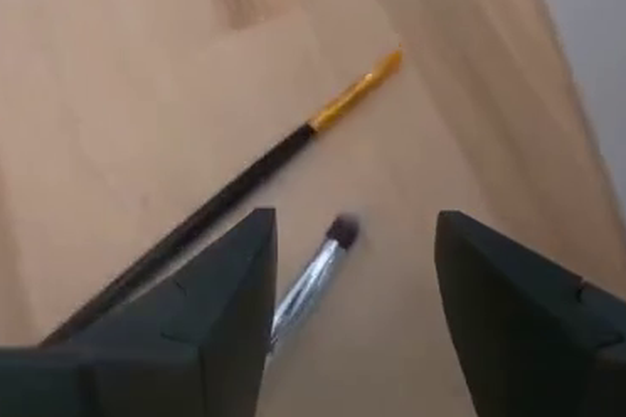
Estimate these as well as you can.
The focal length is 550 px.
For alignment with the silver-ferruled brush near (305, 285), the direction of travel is left.
